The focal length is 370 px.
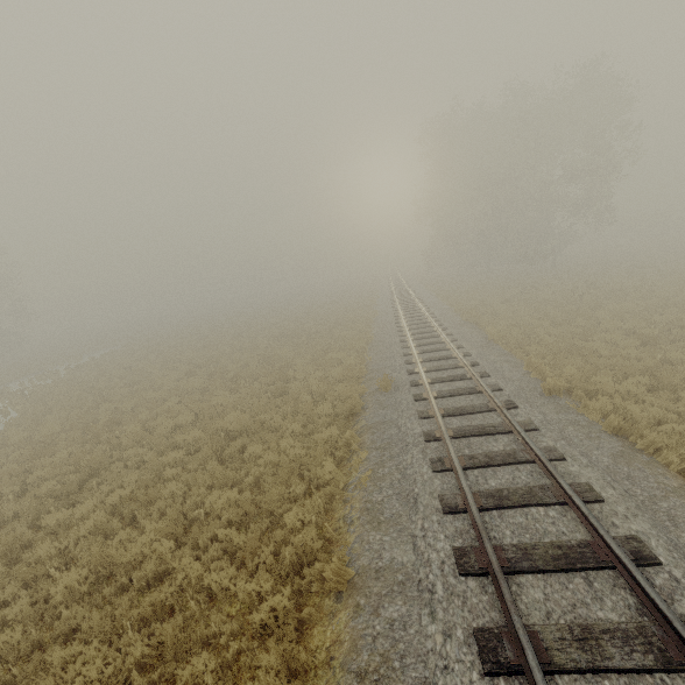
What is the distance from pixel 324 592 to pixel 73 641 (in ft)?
13.3

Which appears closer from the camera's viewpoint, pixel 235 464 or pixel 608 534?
pixel 608 534

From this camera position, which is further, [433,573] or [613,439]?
[613,439]

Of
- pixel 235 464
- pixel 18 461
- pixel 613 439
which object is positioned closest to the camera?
pixel 613 439

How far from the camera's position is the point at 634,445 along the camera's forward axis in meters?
7.87

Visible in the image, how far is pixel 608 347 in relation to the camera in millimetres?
13443

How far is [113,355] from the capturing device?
102 feet

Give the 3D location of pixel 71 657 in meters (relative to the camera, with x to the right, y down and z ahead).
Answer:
(-3.94, 4.57, 5.40)

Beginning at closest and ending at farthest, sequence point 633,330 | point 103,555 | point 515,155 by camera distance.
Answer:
point 103,555 → point 633,330 → point 515,155

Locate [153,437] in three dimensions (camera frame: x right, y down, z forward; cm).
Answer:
(-608, 304, 1186)

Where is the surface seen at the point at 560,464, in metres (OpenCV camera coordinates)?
(4.09, 2.28, 7.13)

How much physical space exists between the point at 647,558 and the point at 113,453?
1323 centimetres

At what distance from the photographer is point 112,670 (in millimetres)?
4911

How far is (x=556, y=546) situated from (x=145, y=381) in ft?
68.9

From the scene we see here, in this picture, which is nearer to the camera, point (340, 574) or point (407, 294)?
point (340, 574)

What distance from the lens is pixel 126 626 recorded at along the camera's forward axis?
5.53 metres

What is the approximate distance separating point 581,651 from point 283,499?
234 inches

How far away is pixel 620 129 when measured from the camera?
3195 centimetres

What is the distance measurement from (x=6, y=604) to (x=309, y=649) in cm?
606

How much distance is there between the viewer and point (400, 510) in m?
6.84

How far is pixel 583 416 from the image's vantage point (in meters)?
9.03
